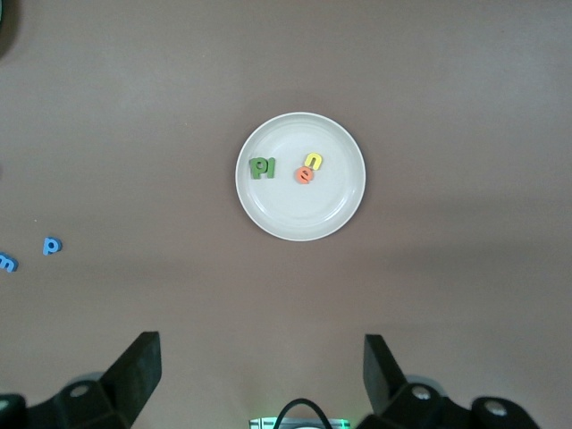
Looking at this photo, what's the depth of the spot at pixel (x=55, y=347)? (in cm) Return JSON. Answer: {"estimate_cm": 66.0}
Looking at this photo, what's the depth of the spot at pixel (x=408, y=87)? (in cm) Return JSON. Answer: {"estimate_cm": 51.2}
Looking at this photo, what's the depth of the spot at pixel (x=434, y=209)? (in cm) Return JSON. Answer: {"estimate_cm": 55.4}
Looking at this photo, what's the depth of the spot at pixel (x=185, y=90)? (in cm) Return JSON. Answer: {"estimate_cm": 53.0}
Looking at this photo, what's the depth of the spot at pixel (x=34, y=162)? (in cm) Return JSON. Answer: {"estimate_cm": 57.2}
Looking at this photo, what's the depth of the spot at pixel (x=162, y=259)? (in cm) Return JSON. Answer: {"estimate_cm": 60.3}
